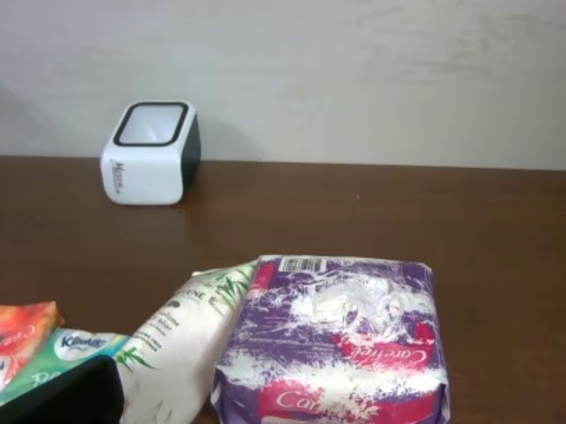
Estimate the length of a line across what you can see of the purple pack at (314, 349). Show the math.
Real size ≈ 12.0 cm
Edges: (227, 345), (442, 356)
Size in pixels = √((442 − 227)² + (356 − 345)²) = 215 px
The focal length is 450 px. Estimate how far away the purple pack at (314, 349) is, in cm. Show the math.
Depth = focal length × real size ÷ size in pixels = 450 × 12.0 ÷ 215 = 25.1 cm
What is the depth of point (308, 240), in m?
0.461
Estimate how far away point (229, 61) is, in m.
0.571
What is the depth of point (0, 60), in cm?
58.6
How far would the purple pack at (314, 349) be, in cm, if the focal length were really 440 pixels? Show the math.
Depth = focal length × real size ÷ size in pixels = 440 × 12.0 ÷ 215 = 24.6 cm
